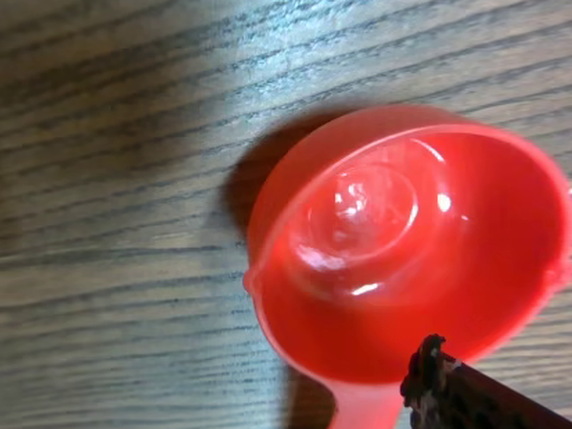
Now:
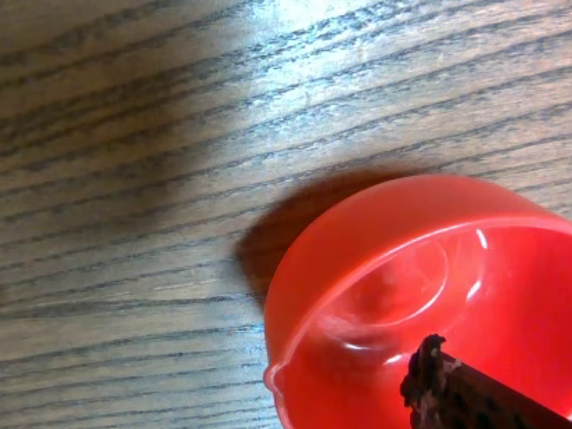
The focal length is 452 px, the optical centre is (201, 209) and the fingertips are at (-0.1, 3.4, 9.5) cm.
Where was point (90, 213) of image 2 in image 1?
[95, 167]
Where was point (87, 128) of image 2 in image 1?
[94, 88]
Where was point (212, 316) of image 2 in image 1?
[204, 264]
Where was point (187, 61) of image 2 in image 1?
[181, 29]
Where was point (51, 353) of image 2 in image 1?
[59, 299]
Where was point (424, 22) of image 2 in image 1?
out of view
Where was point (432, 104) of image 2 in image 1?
[399, 69]
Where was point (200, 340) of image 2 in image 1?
[194, 287]
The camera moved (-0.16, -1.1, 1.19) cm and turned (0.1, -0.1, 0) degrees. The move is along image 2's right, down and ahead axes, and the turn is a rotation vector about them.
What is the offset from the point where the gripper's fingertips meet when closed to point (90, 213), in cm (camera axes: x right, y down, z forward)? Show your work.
Match in image 1: (95, 167)
Lens distortion: small
Without the rotation = (95, 167) rotated by (-0.1, 0.1, 0) degrees = (96, 168)
Parallax in y = 168 − 213 = -45 px
Pixels from centre = 168 − 209 = -41 px
Depth = (focal length × move down − pixels from centre × move ahead) ÷ parallax = (452 × (-1.1) − (-41) × 1.19) ÷ (-45) = (-497.2 − (-48.79)) ÷ (-45) = -448.41 ÷ (-45) = 10.0 cm
Right of the camera = (x − centre x) × depth ÷ focal length = (90 − 201) × 10.0 ÷ 452 = -2.5 cm
Down from the camera = (y − centre y) × depth ÷ focal length = (213 − 209) × 10.0 ÷ 452 = 0.1 cm
From the fingertips = (right, down, depth) − fingertips = (-2.5, 0.1, 10.0) − (-0.1, 3.4, 9.5) = (-2.4, -3.3, 0.5) cm
If I closed now, would that point be between the fingertips? no
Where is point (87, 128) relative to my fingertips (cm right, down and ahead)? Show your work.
Match in image 1: (94, 88)
Lens distortion: small
Without the rotation = (94, 88) rotated by (-0.1, 0.1, 0) degrees = (95, 89)
Parallax in y = 89 − 128 = -39 px
Pixels from centre = 89 − 209 = -120 px
Depth = (focal length × move down − pixels from centre × move ahead) ÷ parallax = (452 × (-1.1) − (-120) × 1.19) ÷ (-39) = (-497.2 − (-142.8)) ÷ (-39) = -354.4 ÷ (-39) = 9.1 cm
Right of the camera = (x − centre x) × depth ÷ focal length = (87 − 201) × 9.1 ÷ 452 = -2.3 cm
Down from the camera = (y − centre y) × depth ÷ focal length = (128 − 209) × 9.1 ÷ 452 = -1.6 cm
From the fingertips = (right, down, depth) − fingertips = (-2.3, -1.6, 9.1) − (-0.1, 3.4, 9.5) = (-2.2, -5.0, -0.4) cm
If I closed now, would that point be between the fingertips? no
